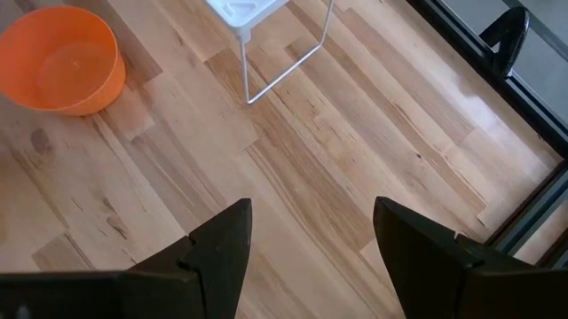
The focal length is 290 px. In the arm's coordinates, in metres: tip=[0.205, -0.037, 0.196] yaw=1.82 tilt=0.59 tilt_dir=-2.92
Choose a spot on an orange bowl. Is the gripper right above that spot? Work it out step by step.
Orange bowl: at (62, 62)
Spot straight below the gripper: (296, 222)
Gap right in the image: about -0.274 m
Gap up in the image: about 0.181 m
Image right, in the arm's axes = (cos(yaw), sin(yaw)) = (cos(1.82), sin(1.82)) = (-0.247, 0.969)
Image up, in the arm's axes = (-sin(yaw), cos(yaw)) = (-0.969, -0.247)
Move = gap right * image right + gap up * image up = -0.274 * (-0.247, 0.969) + 0.181 * (-0.969, -0.247) = (-0.108, -0.310) m
New position = tip + move = (0.205, -0.037) + (-0.108, -0.310) = (0.097, -0.347) m
Length of the move = sqrt((-0.108)^2 + (-0.310)^2) = 0.328 m
Lined up (within 0.02 m)? 0.328 >= 0.02, so no
